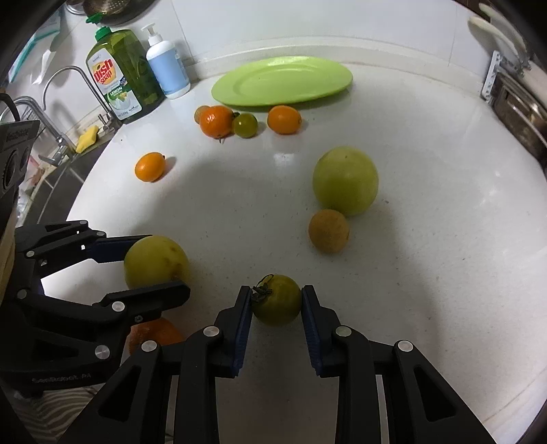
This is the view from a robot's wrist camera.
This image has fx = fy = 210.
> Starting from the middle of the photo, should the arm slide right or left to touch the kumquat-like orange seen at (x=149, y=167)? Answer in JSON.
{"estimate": "left"}
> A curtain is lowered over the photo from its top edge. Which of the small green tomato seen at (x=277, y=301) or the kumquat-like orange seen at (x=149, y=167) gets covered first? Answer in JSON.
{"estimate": "the kumquat-like orange"}
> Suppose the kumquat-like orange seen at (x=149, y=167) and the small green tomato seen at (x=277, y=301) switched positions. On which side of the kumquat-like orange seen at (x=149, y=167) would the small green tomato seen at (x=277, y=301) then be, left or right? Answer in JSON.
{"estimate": "left"}
